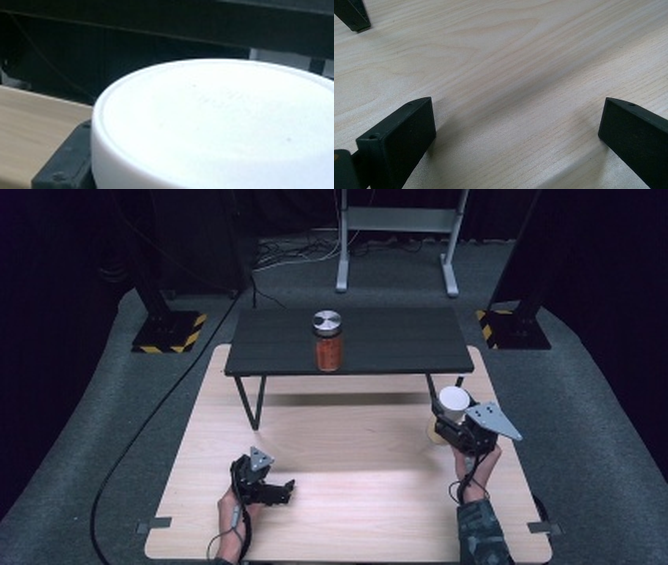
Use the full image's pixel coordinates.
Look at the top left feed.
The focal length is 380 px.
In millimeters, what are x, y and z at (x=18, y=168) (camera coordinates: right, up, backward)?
(-148, -75, -381)

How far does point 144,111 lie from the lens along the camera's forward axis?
74 millimetres

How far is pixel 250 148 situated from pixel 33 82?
186.9 centimetres

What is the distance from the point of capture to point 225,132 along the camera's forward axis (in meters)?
0.068

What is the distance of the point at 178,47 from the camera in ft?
7.412

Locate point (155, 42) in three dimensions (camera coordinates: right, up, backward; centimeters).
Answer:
(-6.7, 29.9, -222.3)

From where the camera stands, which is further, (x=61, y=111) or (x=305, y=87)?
(x=61, y=111)

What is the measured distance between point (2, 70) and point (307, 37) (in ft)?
6.155

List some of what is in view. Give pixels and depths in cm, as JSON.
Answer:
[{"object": "jar", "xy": [244, 188], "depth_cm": 5.5}]

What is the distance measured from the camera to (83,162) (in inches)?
3.05

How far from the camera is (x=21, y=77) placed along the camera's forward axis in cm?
182.0

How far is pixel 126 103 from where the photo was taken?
7.7 cm

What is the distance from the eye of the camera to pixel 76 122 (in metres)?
0.475

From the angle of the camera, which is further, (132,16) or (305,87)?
(132,16)

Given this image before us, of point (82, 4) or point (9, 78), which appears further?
point (9, 78)

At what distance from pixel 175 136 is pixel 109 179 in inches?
0.53

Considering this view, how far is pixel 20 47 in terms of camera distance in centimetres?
176.0

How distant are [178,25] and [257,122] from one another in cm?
7.4
